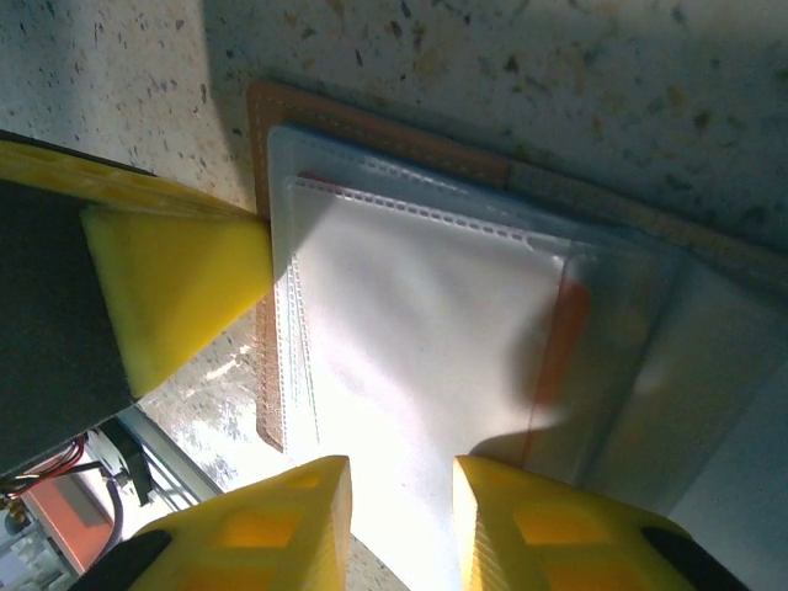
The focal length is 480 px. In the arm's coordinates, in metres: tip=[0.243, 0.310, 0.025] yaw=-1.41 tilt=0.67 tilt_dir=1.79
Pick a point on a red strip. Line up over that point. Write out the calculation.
Red strip: at (559, 345)
Spot straight below the gripper: (432, 449)
Gap right in the image ≈ 0.022 m
Gap up in the image ≈ 0.035 m
Image right, in the arm's axes = (cos(yaw), sin(yaw)) = (cos(-1.41), sin(-1.41)) = (0.160, -0.987)
Image up, in the arm's axes = (-sin(yaw), cos(yaw)) = (0.987, 0.160)
Move = gap right × image right + gap up × image up = 0.022 × (0.160, -0.987) + 0.035 × (0.987, 0.160) = (0.038, -0.016) m
Target = tip + move = (0.243, 0.310) + (0.038, -0.016) = (0.281, 0.294) m
Distance to move = √(0.038² + (-0.016)²) = 0.041 m
Lined up before moving (within 0.02 m)? 0.041 ≥ 0.02, so no
